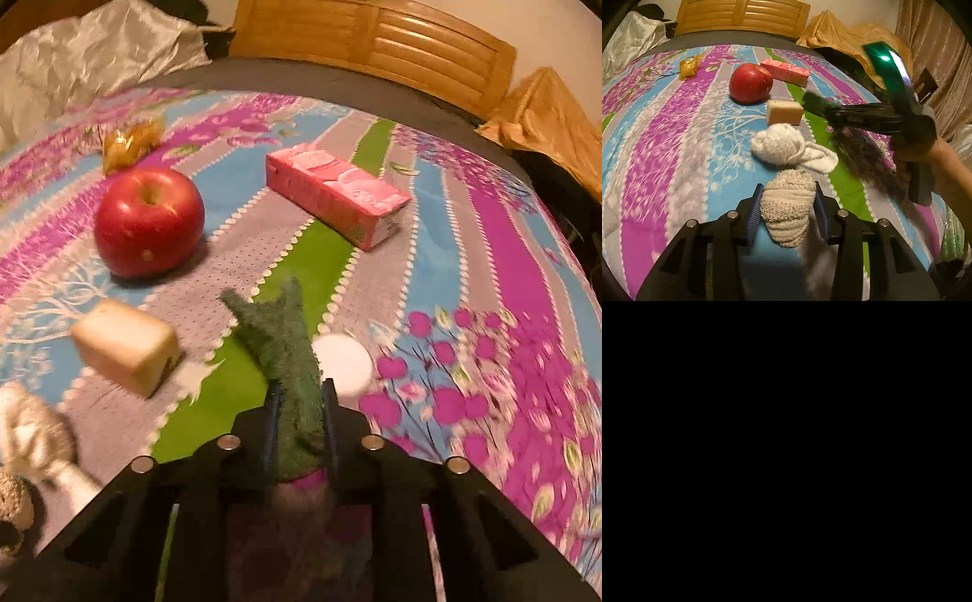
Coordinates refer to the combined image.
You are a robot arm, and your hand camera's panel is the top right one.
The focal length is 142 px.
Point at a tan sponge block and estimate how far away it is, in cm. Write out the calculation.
Pixel: (784, 112)
Endpoints: (766, 112), (803, 114)
Span in pixels = √((803 - 766)² + (114 - 112)²) = 37 px
Actual span ≈ 5.3 cm
Distance from the camera = focal length · actual span / span in pixels = 142 · 5.3 / 37 = 20.3 cm
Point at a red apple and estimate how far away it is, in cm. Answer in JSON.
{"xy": [751, 83], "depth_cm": 19.7}
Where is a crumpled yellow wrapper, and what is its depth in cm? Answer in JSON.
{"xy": [688, 67], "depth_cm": 22.4}
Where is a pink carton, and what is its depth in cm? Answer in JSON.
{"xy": [787, 73], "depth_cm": 31.9}
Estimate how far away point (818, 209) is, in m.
0.089
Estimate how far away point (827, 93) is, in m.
0.342
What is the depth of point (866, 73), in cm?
100.8
